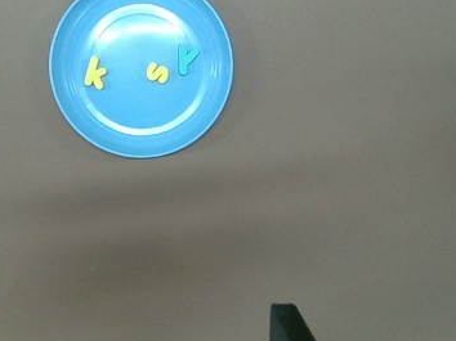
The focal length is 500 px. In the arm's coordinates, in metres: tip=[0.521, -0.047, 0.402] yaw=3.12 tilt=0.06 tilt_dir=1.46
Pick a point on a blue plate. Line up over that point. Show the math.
Blue plate: pixel (141, 119)
Where the gripper would land: (148, 130)
Offset right in the image ≈ -0.009 m
Offset up in the image ≈ 0.013 m
Image right, in the arm's axes = (cos(yaw), sin(yaw)) = (cos(3.12), sin(3.12)) = (-1.000, 0.022)
Image up, in the arm's axes = (-sin(yaw), cos(yaw)) = (-0.022, -1.000)
Move = offset right · image right + offset up · image up = -0.009 · (-1.000, 0.022) + 0.013 · (-0.022, -1.000) = (0.009, -0.013) m
New position = tip + move = (0.521, -0.047) + (0.009, -0.013) = (0.530, -0.060) m
Distance to move = √(0.009² + (-0.013)²) = 0.016 m
Already lined up (within 0.02 m)? 0.016 < 0.02, so yes
